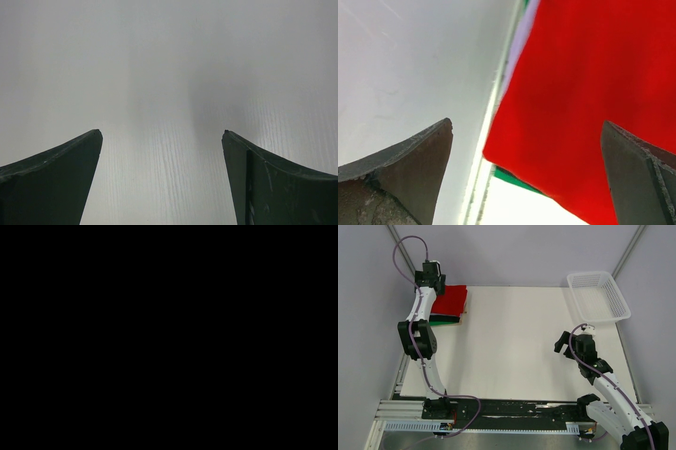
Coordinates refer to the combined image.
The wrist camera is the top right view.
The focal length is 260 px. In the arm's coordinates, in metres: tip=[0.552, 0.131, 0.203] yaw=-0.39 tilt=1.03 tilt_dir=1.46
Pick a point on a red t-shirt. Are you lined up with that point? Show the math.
Red t-shirt: at (652, 58)
Where the gripper would land if it went straight down: (566, 123)
Offset right in the picture ≈ 0.070 m
Offset up in the picture ≈ 0.053 m
Picture right, in the arm's axes = (cos(yaw), sin(yaw)) = (cos(-0.39), sin(-0.39)) = (0.925, -0.380)
Picture up, in the arm's axes = (-sin(yaw), cos(yaw)) = (0.380, 0.925)
Move = offset right × picture right + offset up × picture up = 0.070 × (0.925, -0.380) + 0.053 × (0.380, 0.925) = (0.085, 0.022) m
Target = tip + move = (0.552, 0.131) + (0.085, 0.022) = (0.637, 0.153) m
Distance to move = √(0.085² + 0.022²) = 0.088 m
Lined up (within 0.02 m)? 0.088 ≥ 0.02, so no
